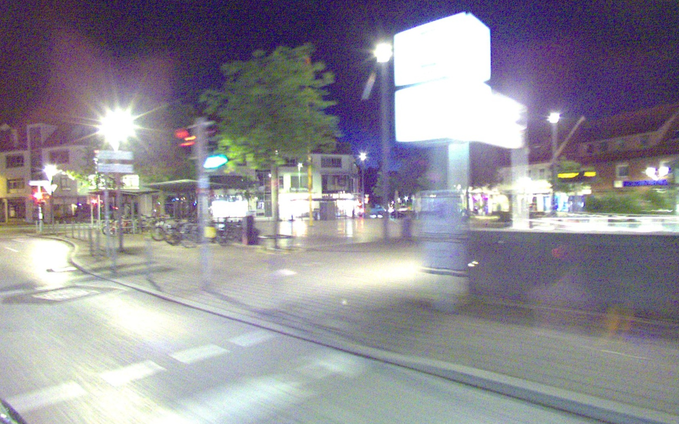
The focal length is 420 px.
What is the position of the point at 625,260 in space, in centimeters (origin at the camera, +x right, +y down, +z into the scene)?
(349, 58, 510)

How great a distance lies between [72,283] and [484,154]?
140 ft

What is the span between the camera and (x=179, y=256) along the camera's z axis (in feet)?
43.2

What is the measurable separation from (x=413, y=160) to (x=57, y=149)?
48214mm

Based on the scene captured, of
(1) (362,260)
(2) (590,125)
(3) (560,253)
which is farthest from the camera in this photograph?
(2) (590,125)

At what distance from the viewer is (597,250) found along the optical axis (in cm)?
523

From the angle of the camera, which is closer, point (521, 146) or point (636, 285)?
point (636, 285)

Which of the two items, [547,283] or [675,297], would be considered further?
[547,283]

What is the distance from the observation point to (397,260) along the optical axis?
1157cm

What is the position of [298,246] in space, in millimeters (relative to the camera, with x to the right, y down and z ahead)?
(-1592, 1291, 16137)

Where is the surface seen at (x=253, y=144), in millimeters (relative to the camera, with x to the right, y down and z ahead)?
(-2809, -2124, 13511)

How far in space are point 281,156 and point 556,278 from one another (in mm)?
8433

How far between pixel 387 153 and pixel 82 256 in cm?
1187

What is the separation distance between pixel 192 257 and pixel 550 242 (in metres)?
10.6

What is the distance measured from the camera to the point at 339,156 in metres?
72.8

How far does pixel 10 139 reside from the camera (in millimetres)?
62535

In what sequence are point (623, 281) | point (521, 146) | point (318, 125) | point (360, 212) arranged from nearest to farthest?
1. point (623, 281)
2. point (521, 146)
3. point (318, 125)
4. point (360, 212)

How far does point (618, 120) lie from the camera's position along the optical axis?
44.2 m

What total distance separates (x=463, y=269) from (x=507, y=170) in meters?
52.9

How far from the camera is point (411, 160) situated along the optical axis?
5720cm

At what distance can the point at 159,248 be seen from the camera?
53.0ft

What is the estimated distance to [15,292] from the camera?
809 cm

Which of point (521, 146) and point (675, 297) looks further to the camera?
point (521, 146)
